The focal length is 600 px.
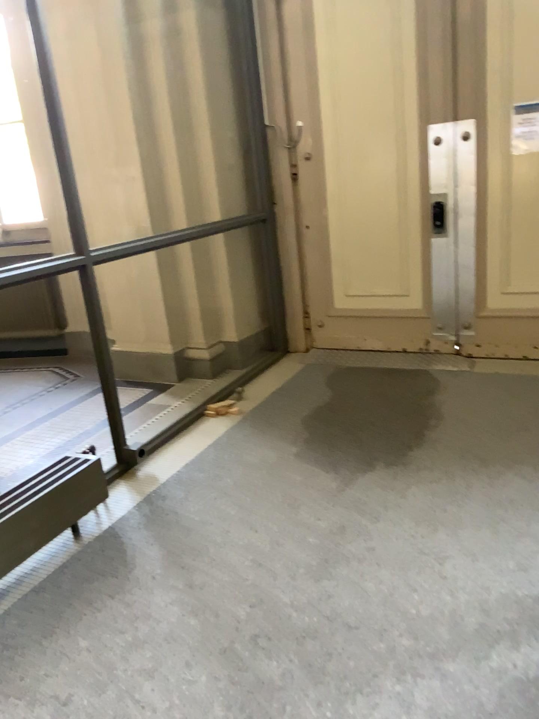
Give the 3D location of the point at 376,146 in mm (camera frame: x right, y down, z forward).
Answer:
(737, -1473, 4160)

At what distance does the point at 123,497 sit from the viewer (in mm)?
2939

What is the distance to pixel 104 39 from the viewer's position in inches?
157

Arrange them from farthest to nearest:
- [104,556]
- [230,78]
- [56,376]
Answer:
[56,376], [230,78], [104,556]

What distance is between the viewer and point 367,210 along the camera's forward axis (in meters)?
4.33

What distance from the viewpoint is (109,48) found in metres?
4.01

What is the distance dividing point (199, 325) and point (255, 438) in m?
1.44

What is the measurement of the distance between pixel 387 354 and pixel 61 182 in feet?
8.84

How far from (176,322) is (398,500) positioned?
240 cm

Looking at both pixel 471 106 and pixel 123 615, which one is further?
pixel 471 106

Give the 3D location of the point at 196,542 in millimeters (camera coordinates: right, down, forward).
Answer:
(-311, 774, 2502)

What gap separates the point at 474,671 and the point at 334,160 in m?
3.48

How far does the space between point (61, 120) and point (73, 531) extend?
1.85 meters

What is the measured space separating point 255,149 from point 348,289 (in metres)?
1.28

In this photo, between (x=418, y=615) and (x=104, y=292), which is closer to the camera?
(x=418, y=615)

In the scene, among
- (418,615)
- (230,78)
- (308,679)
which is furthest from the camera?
(230,78)

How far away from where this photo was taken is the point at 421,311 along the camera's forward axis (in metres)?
4.40

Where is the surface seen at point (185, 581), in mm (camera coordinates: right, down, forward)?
(-323, 848, 2260)

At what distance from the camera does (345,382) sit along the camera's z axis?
417 centimetres

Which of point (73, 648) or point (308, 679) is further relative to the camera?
point (73, 648)

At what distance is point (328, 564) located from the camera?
2.27m

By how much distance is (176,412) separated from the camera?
12.9 ft

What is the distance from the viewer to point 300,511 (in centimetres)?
265
